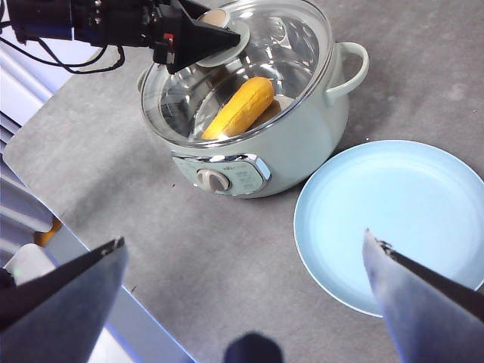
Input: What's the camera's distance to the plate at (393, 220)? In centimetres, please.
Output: 37.9 cm.
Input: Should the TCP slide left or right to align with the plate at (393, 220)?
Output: Right.
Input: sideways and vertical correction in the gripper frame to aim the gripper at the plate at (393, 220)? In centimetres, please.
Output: Right: 16.2 cm, down: 10.6 cm.
